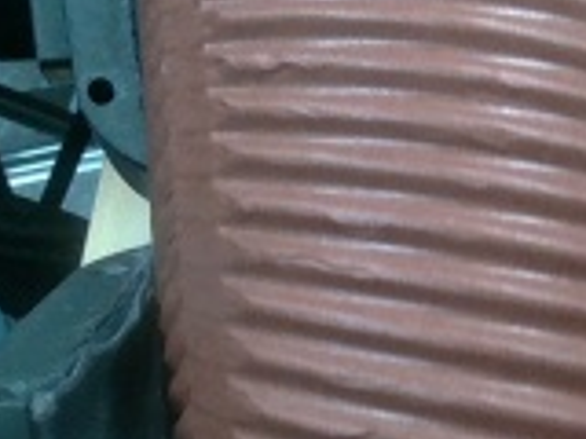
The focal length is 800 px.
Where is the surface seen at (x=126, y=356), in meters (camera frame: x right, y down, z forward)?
(-0.016, 0.013, 0.079)

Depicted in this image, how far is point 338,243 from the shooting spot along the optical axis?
0.199ft

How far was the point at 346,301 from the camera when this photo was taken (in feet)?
0.196

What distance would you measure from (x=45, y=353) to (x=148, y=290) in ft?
0.048

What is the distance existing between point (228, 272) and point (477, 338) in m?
0.021

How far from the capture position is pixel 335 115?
0.062m

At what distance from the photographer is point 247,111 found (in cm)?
6.6

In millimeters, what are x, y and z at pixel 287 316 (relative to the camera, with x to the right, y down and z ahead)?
(0, 7, 62)

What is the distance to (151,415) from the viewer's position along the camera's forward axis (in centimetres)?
8.5

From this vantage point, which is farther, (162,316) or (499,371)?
(162,316)

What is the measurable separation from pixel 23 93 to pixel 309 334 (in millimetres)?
1302

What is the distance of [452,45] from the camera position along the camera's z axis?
60 millimetres

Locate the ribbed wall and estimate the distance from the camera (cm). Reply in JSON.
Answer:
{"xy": [496, 177], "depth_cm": 5.8}

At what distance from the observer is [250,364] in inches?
2.50

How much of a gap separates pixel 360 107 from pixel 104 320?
0.113 feet

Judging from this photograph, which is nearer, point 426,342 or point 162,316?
point 426,342

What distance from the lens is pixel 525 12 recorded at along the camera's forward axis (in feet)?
0.194
